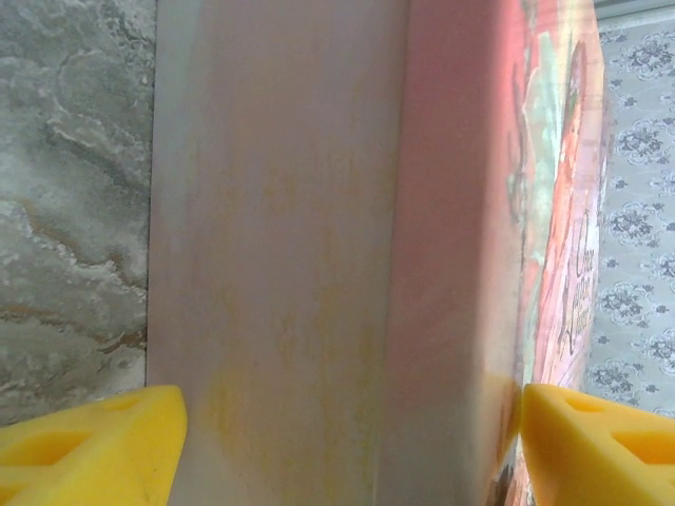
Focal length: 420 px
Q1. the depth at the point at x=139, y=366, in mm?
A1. 107 mm

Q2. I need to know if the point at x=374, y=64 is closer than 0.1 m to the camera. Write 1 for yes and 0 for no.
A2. 1

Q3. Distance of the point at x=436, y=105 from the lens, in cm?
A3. 6.7 cm

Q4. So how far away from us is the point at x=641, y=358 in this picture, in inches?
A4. 23.4 in

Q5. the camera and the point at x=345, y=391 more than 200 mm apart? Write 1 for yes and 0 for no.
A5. 0

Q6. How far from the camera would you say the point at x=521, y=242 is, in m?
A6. 0.081 m

